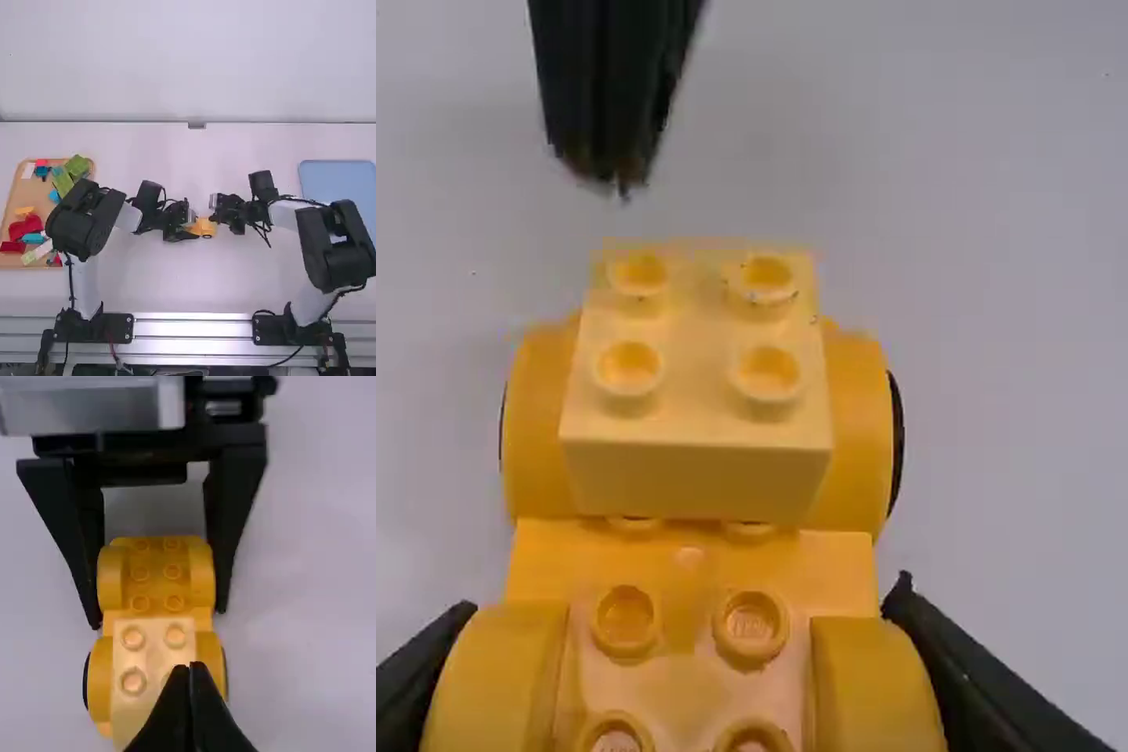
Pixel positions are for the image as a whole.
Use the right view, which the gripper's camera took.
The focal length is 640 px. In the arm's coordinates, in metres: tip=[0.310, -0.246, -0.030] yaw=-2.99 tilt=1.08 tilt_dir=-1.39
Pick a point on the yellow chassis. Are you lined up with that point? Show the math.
Yellow chassis: pixel (694, 566)
Spot straight below the gripper: (685, 633)
Offset right in the picture ≈ 0.003 m
Offset up in the picture ≈ 0.005 m
Picture right, in the arm's axes = (cos(yaw), sin(yaw)) = (cos(-2.99), sin(-2.99)) = (-0.989, -0.151)
Picture up, in the arm's axes = (-sin(yaw), cos(yaw)) = (0.151, -0.989)
Move = offset right · picture right + offset up · picture up = 0.003 · (-0.989, -0.151) + 0.005 · (0.151, -0.989) = (-0.002, -0.005) m
Goal = tip + move = (0.310, -0.246) + (-0.002, -0.005) = (0.308, -0.251) m
Distance to move = √((-0.002)² + (-0.005)²) = 0.005 m
Lined up (within 0.02 m)? 0.005 < 0.02, so yes
